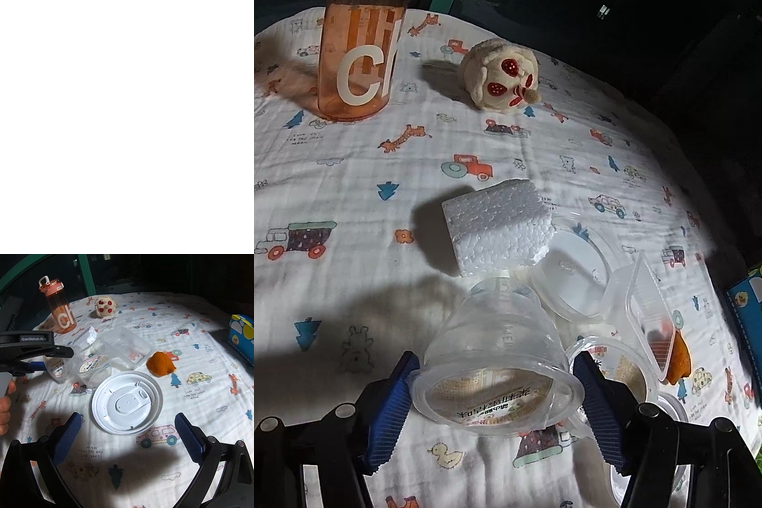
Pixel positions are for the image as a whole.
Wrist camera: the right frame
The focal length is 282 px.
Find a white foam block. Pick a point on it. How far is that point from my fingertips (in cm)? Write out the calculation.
Where the fingertips would meet: pixel (493, 357), depth ~ 13.1 cm
White foam block: pixel (499, 229), depth ~ 16.1 cm
Forward = object depth - fingertip depth = 16.1 - 13.1 = 3.0 cm
Right of the fingertips ~ 0.3 cm
Down from the fingertips ~ -6.7 cm
Total distance = sqrt(forward**2 + right**2 + down**2) = sqrt(3.0**2 + 0.3**2 + (-6.7)**2) = 7.3 cm
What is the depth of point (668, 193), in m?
0.365
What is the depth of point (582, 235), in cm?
23.7
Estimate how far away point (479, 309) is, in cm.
12.2
